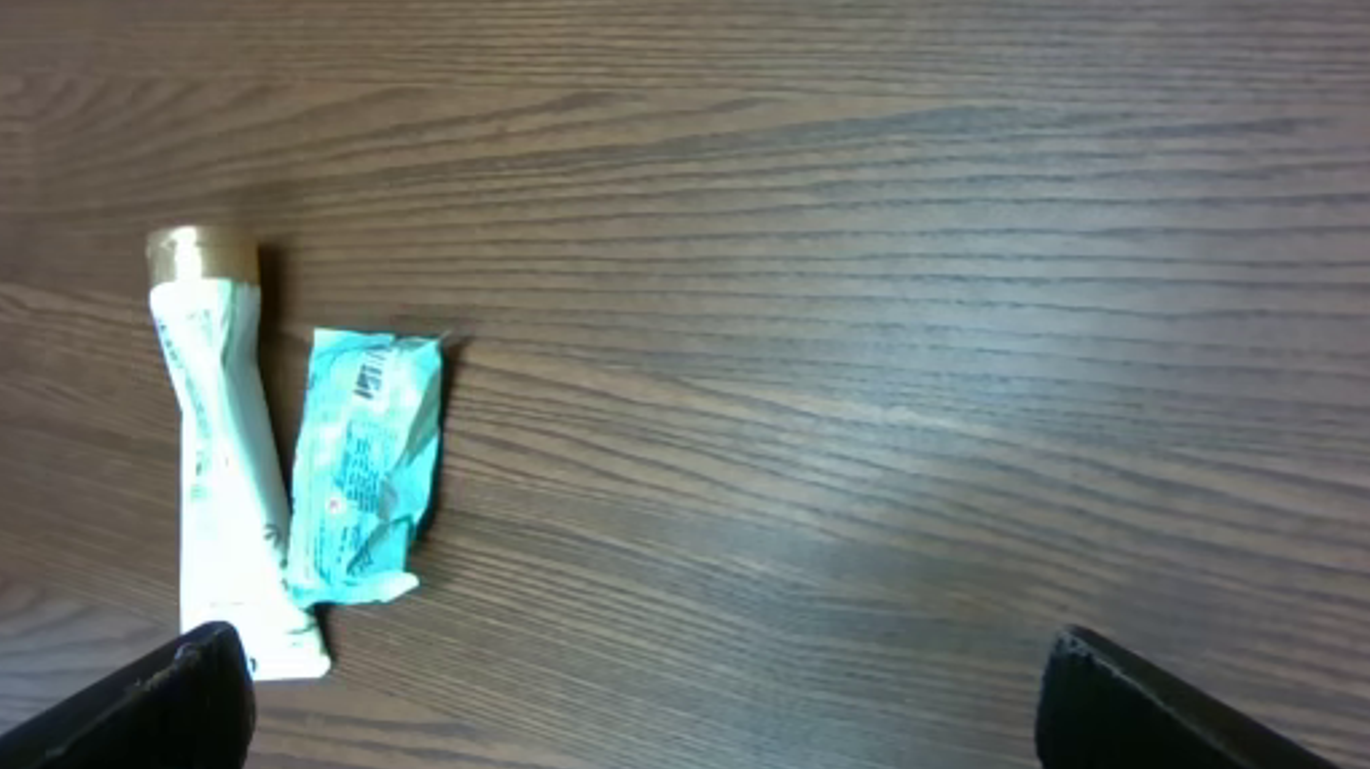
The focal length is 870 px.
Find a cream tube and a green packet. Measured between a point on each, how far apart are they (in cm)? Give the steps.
Cream tube: at (202, 259), depth ≈ 39.7 cm
Green packet: at (374, 372), depth ≈ 36.8 cm
Difference in the image plane ≈ 10.2 cm
Depth difference = 39.7 - 36.8 = 2.9 cm
Straight-line distance = sqrt(difference in the image plane^2 + depth difference^2) = sqrt(10.2^2 + 2.9^2) = 10.6 cm
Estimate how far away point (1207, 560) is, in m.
0.299
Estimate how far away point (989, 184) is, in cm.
33.3
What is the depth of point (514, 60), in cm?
40.6
